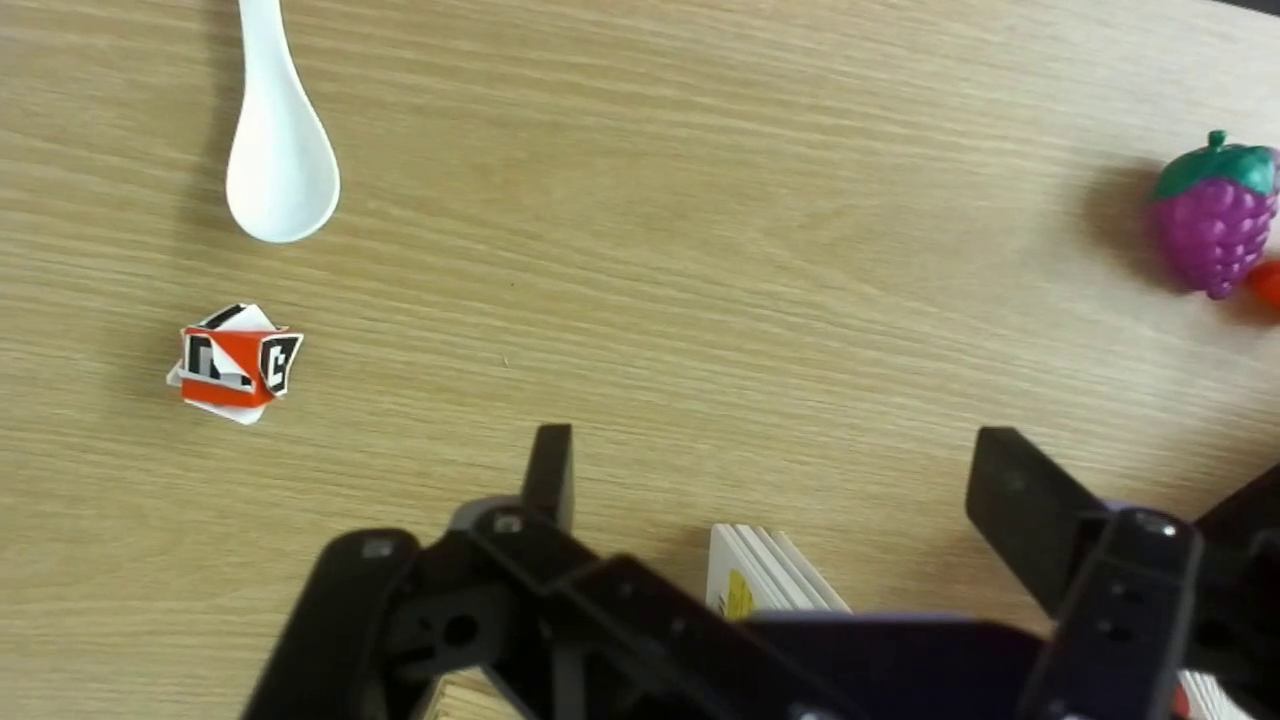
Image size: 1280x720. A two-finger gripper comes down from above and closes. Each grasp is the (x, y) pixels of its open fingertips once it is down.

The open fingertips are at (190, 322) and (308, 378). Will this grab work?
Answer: Yes

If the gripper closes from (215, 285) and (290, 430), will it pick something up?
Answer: Yes

